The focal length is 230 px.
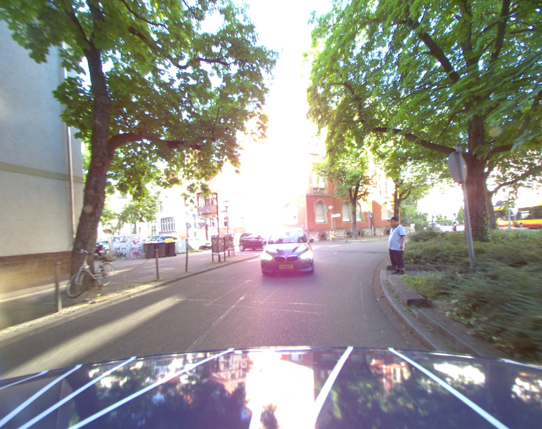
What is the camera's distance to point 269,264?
7.38m

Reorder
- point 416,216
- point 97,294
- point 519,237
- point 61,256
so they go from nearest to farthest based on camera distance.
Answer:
point 97,294 → point 61,256 → point 519,237 → point 416,216

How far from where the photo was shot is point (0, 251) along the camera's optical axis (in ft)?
24.4

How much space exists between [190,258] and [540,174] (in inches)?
788

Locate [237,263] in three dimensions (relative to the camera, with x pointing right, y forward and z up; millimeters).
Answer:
(-1713, 11930, -2592)

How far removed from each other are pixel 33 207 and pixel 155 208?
68.0 feet

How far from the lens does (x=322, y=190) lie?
2746cm

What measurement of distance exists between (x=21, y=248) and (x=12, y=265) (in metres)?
0.61

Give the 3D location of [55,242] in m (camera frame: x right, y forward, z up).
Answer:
(-8.21, 8.85, -1.11)

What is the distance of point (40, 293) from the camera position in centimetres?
688

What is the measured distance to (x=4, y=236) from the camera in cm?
754

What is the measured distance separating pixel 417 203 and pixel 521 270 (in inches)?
2194

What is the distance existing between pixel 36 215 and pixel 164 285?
18.3ft

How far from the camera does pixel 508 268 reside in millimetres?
3527

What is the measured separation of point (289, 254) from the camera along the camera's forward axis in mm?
7314

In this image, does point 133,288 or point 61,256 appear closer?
point 133,288

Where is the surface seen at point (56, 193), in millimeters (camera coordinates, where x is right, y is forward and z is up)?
(-8258, 9082, 790)

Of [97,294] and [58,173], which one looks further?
[58,173]

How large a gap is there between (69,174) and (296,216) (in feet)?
67.2

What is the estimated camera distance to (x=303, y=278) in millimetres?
7637

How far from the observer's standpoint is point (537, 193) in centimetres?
1377

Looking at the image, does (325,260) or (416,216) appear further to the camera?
(416,216)

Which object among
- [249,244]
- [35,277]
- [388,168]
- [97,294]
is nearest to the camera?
[97,294]
